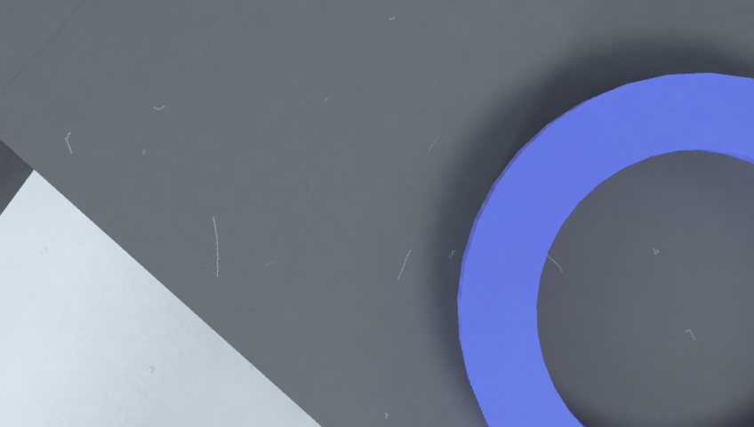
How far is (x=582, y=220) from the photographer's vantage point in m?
0.701

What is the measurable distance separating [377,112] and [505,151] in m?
0.032

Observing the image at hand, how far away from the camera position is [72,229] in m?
0.983

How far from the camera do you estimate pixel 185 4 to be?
0.700 meters

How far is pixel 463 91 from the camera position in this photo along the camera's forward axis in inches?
27.56

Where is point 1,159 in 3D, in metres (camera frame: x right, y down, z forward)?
(-0.113, -0.016, 0.876)

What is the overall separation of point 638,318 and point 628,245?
1.8 cm

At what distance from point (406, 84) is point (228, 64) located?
0.043 m

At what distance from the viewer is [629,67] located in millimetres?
700

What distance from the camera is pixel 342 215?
0.701 metres

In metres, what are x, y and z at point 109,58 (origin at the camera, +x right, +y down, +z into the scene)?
(-0.064, -0.037, 0.700)

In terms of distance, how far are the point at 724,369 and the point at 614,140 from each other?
2.61 inches

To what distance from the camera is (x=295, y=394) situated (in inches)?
27.61

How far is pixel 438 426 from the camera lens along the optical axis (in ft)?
2.301

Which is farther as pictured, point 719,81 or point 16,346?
point 16,346

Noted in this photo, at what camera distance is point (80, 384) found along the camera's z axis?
0.984 metres

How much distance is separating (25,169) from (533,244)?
317 mm

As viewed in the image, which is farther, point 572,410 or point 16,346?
point 16,346

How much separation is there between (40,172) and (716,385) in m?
0.171

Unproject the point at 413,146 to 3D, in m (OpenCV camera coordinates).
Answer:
(0.009, -0.016, 0.700)

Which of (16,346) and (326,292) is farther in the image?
(16,346)
